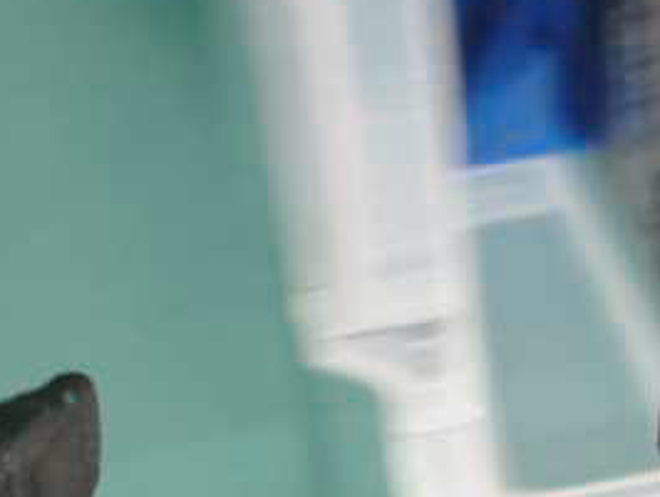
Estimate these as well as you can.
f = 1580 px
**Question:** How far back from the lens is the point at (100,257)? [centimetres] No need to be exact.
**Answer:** 41

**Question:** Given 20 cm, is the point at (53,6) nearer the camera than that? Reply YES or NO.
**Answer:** NO.

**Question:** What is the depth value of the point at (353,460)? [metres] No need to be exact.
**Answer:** 0.45

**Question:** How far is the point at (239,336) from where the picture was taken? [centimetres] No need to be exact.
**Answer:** 43

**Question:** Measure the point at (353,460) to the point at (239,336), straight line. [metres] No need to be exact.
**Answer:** 0.05

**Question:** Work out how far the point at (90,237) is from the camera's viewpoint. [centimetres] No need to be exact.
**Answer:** 41

